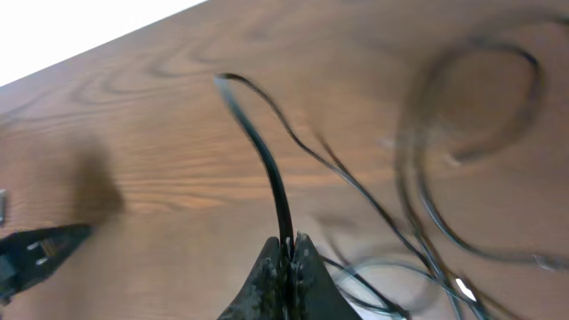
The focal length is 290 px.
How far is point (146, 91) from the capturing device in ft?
1.601

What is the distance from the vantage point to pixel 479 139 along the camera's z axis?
0.293 metres

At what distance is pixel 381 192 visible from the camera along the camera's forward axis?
31.7 cm

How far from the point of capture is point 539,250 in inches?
10.17

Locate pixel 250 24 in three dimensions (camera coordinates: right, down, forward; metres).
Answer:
(-0.048, -0.203, 0.434)

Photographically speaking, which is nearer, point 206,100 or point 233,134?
point 233,134

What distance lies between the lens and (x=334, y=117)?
1.161 ft

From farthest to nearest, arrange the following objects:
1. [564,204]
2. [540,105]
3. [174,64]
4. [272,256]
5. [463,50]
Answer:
[174,64], [463,50], [540,105], [564,204], [272,256]

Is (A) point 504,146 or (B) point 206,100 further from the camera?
(B) point 206,100

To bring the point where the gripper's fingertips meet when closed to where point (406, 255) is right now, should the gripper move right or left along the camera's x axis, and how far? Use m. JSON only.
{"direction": "right", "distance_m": 0.129}

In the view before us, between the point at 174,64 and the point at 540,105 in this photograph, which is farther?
the point at 174,64

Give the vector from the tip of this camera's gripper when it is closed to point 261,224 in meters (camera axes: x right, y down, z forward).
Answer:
(-0.025, 0.047, 0.266)

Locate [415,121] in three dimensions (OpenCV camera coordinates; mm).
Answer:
(148, -41, 319)

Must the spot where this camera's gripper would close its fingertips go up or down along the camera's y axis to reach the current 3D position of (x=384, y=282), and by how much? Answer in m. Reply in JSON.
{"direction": "down", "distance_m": 0.094}

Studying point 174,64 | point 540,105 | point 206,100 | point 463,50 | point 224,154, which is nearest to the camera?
point 540,105

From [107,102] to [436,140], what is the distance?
0.533m

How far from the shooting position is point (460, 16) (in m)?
0.324

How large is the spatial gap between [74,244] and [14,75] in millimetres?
529

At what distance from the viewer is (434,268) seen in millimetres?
284

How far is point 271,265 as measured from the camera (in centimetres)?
7.7

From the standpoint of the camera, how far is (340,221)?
327 mm

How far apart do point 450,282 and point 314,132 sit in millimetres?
212

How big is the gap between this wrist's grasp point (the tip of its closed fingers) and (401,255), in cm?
24.6

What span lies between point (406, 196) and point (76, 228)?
425 mm

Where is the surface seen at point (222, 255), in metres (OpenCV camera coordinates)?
(-0.076, 0.125, 0.372)

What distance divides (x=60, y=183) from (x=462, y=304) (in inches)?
24.91

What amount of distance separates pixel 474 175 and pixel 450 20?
180 millimetres
